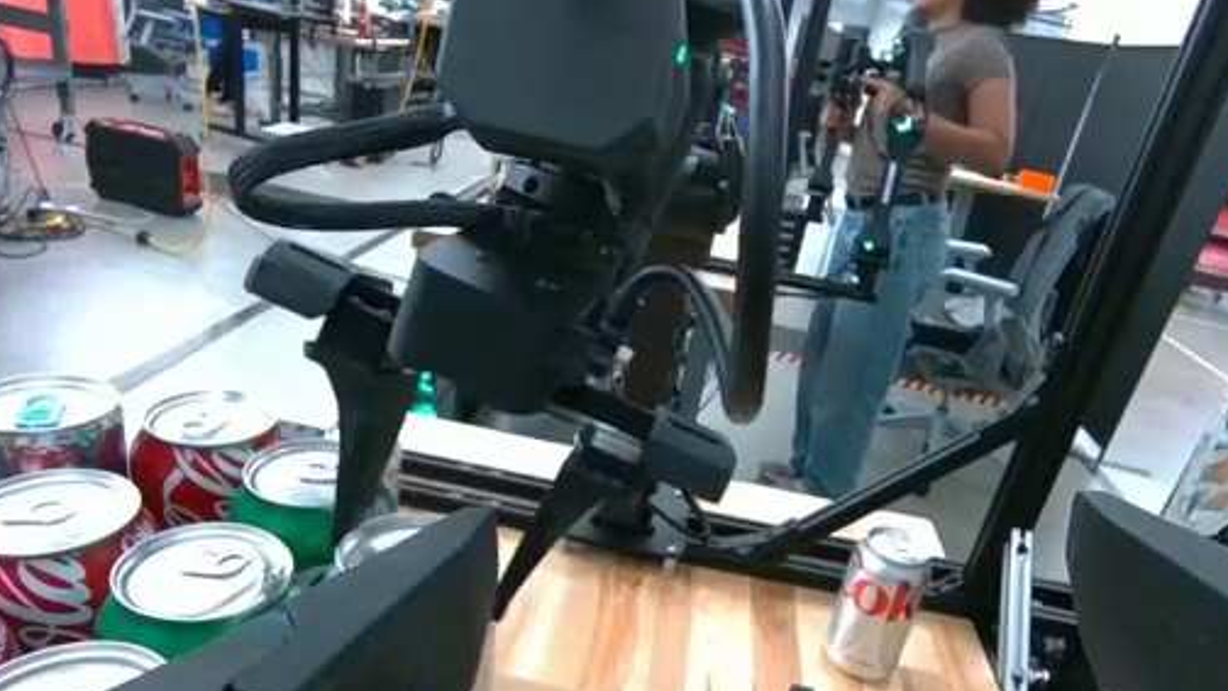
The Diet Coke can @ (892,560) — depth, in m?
Approx. 0.636 m.
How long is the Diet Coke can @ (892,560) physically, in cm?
Approx. 13.1 cm.
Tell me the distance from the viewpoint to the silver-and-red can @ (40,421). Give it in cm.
Approx. 31.1 cm.
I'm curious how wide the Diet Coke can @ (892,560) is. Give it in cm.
Approx. 5.8 cm.
